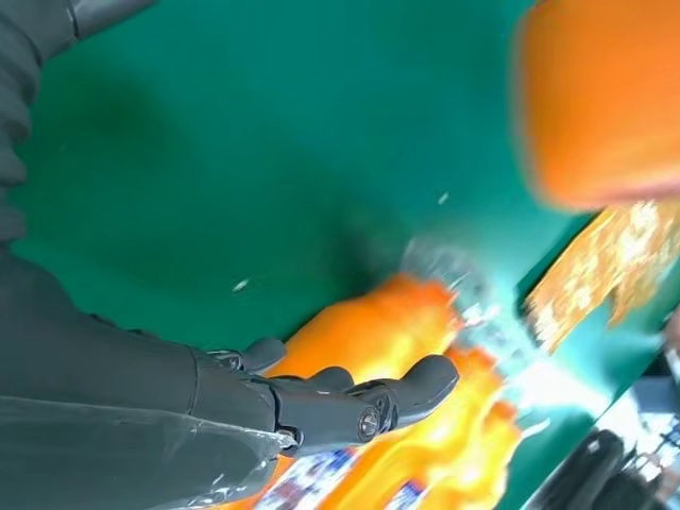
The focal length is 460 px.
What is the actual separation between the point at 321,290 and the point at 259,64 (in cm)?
12.0

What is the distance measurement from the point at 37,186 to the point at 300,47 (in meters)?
0.111

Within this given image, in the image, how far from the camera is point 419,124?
0.239 meters

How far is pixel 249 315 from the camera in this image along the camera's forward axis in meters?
0.231

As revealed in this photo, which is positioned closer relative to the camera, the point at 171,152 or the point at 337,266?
the point at 171,152

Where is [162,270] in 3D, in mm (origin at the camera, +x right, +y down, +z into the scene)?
(-76, 7, 195)

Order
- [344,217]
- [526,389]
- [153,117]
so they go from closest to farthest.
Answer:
[153,117] < [344,217] < [526,389]

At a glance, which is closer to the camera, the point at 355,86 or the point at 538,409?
the point at 355,86

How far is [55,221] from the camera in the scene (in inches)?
6.44

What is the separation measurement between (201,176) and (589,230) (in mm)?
328

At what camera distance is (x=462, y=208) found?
11.29 inches

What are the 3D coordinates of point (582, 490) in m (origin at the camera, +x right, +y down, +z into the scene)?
(0.353, 0.342, 0.655)

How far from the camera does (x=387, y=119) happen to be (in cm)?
22.6

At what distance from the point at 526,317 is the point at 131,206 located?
0.331m

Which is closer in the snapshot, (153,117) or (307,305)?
(153,117)

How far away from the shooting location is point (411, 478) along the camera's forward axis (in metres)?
0.278

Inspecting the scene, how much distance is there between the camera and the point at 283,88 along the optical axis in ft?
0.625

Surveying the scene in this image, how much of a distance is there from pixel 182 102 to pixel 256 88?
30 millimetres

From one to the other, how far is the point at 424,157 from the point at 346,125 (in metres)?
0.056

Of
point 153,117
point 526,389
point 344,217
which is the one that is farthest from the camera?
point 526,389

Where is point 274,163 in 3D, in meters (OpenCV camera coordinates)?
(-0.029, -0.041, 0.203)

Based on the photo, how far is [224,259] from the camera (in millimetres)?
210

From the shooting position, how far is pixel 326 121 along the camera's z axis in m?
0.208
